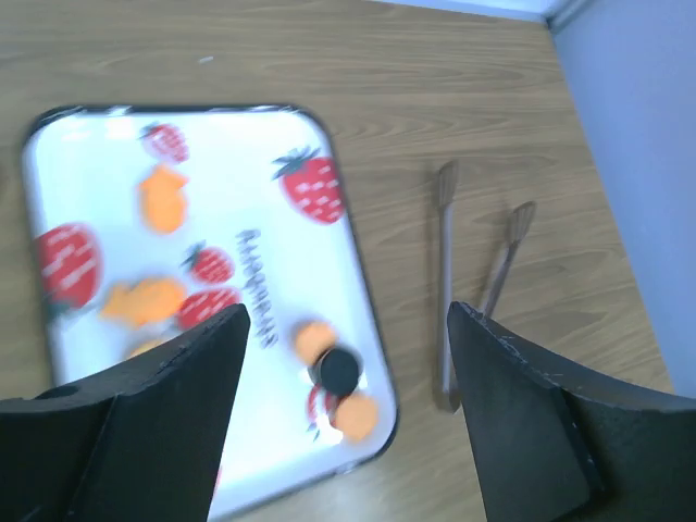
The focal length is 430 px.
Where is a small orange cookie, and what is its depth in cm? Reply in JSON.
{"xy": [356, 412], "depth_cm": 38.2}
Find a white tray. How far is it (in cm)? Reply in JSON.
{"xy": [88, 157], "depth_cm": 35.8}
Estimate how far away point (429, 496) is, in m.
0.413
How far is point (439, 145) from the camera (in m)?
0.529
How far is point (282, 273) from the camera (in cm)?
40.4
